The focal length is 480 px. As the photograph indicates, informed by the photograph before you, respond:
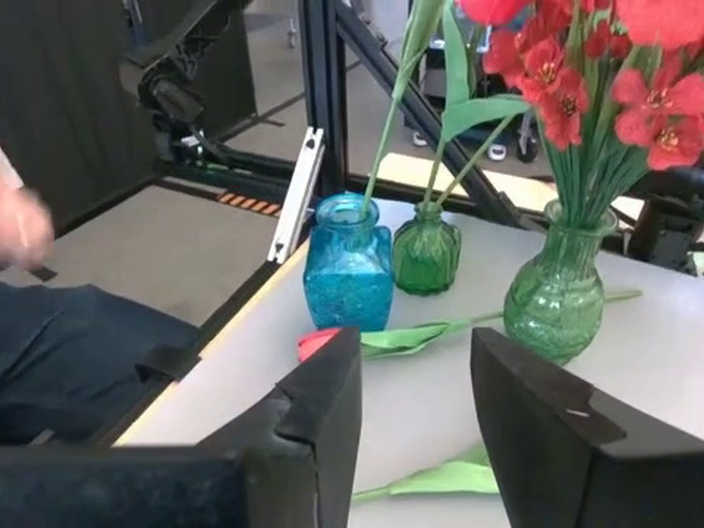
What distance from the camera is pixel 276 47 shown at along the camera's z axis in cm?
396.8

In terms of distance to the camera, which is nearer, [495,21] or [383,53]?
[495,21]

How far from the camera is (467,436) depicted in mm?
335

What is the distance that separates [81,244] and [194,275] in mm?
574

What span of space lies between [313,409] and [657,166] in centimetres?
21.6

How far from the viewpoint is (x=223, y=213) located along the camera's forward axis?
2173mm

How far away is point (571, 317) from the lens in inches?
13.53

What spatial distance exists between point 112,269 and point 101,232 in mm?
303

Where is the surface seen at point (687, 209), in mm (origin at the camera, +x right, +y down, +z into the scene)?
(298, -49, 405)

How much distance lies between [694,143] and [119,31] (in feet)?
7.97

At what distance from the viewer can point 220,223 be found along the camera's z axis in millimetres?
2103

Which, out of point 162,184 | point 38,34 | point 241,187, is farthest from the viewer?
point 162,184

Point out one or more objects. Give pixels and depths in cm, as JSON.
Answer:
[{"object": "large green vase", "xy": [558, 299], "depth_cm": 34.4}, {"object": "blue vase", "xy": [348, 270], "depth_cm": 34.6}, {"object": "small green vase", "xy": [426, 253], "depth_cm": 43.7}]

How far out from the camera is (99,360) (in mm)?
621

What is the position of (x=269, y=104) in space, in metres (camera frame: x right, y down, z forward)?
(-0.553, -1.069, 3.212)

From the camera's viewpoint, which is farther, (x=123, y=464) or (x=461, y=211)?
(x=461, y=211)

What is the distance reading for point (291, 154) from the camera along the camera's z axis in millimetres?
2661

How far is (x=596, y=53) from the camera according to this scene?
0.707ft
